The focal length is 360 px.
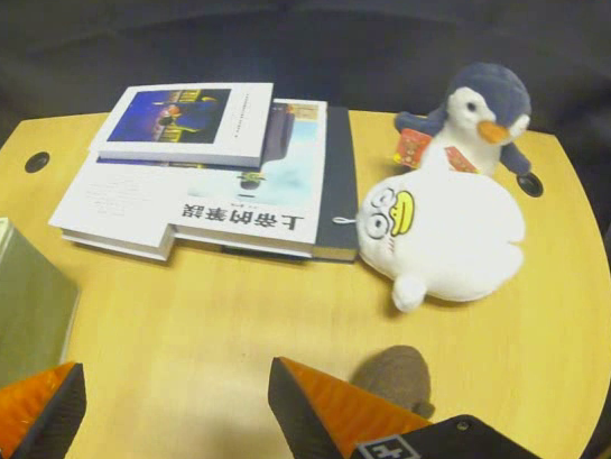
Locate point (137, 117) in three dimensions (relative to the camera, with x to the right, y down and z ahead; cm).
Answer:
(-22.3, -18.0, 43.6)

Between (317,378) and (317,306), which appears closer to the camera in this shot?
(317,378)

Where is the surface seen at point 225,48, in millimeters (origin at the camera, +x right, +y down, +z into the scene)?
(-111, -349, 530)

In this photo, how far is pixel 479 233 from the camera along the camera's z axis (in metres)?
0.335

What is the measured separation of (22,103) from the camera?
0.571 meters

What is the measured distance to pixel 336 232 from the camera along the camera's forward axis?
1.355 feet

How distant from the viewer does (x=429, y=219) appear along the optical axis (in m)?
0.351

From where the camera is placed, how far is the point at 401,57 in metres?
0.539

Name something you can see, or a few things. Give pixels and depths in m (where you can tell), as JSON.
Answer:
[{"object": "penguin plush", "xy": [489, 109]}, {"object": "white plush toy", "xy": [445, 233], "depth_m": 0.342}]

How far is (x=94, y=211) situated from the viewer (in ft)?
1.248

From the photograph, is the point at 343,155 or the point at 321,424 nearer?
the point at 321,424

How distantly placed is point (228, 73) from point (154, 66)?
0.137 m

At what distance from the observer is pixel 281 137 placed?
0.451 m

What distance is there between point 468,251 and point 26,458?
1.208 ft

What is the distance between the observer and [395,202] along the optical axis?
37.4 cm

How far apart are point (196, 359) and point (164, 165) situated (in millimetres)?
272

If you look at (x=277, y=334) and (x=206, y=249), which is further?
(x=206, y=249)

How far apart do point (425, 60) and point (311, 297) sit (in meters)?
0.481
